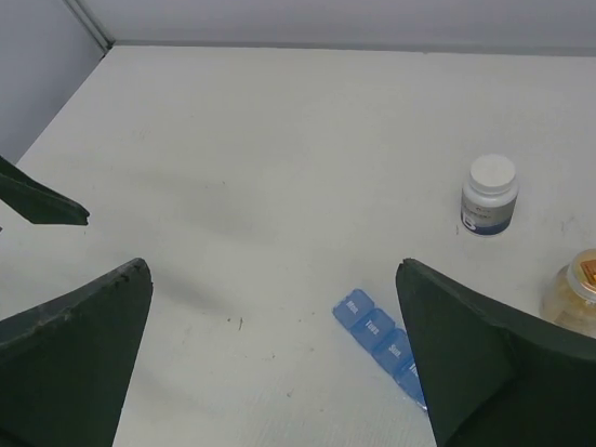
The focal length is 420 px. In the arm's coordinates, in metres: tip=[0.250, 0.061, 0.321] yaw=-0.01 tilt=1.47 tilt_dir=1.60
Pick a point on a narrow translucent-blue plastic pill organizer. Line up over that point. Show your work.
Narrow translucent-blue plastic pill organizer: at (371, 327)
Where the gripper would land: (381, 408)
Gap right in the picture ≈ 0.002 m
Gap up in the picture ≈ 0.070 m
Picture right, in the arm's axes = (cos(yaw), sin(yaw)) = (cos(-0.01), sin(-0.01)) = (1.000, -0.010)
Picture up, in the arm's axes = (-sin(yaw), cos(yaw)) = (0.010, 1.000)
Move = gap right × picture right + gap up × picture up = 0.002 × (1.000, -0.010) + 0.070 × (0.010, 1.000) = (0.003, 0.070) m
Target = tip + move = (0.250, 0.061) + (0.003, 0.070) = (0.253, 0.131) m
Length of the move = √(0.003² + 0.070²) = 0.070 m
Lined up already (within 0.02 m)? 0.070 ≥ 0.02, so no
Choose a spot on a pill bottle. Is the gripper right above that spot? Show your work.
Pill bottle: at (583, 299)
Where the gripper would land: (381, 408)
Gap right in the picture ≈ 0.170 m
Gap up in the picture ≈ 0.057 m
Picture right, in the arm's axes = (cos(yaw), sin(yaw)) = (cos(-0.01), sin(-0.01)) = (1.000, -0.010)
Picture up, in the arm's axes = (-sin(yaw), cos(yaw)) = (0.010, 1.000)
Move = gap right × picture right + gap up × picture up = 0.170 × (1.000, -0.010) + 0.057 × (0.010, 1.000) = (0.171, 0.055) m
Target = tip + move = (0.250, 0.061) + (0.171, 0.055) = (0.421, 0.116) m
Length of the move = √(0.171² + 0.055²) = 0.180 m
Lined up (within 0.02 m)? 0.180 ≥ 0.02, so no
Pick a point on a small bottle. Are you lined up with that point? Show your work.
Small bottle: at (489, 191)
Where the gripper would land: (381, 408)
Gap right in the picture ≈ 0.130 m
Gap up in the picture ≈ 0.166 m
Picture right, in the arm's axes = (cos(yaw), sin(yaw)) = (cos(-0.01), sin(-0.01)) = (1.000, -0.010)
Picture up, in the arm's axes = (-sin(yaw), cos(yaw)) = (0.010, 1.000)
Move = gap right × picture right + gap up × picture up = 0.130 × (1.000, -0.010) + 0.166 × (0.010, 1.000) = (0.132, 0.165) m
Target = tip + move = (0.250, 0.061) + (0.132, 0.165) = (0.382, 0.226) m
Length of the move = √(0.132² + 0.165²) = 0.211 m
Lined up (within 0.02 m)? 0.211 ≥ 0.02, so no
